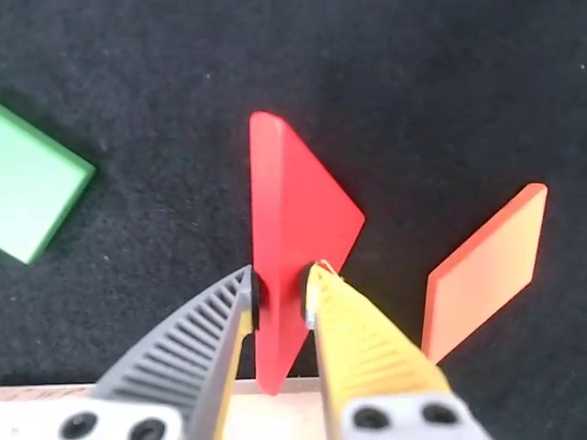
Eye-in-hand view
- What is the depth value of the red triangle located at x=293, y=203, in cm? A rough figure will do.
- 11 cm
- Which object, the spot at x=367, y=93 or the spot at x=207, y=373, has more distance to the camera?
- the spot at x=367, y=93
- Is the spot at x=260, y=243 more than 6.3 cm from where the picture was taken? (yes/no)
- yes
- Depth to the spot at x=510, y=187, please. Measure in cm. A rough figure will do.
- 13 cm
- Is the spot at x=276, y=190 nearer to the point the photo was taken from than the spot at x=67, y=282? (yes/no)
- yes
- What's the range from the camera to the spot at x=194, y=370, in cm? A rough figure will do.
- 8 cm
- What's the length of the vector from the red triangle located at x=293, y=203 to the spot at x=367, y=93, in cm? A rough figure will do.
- 4 cm
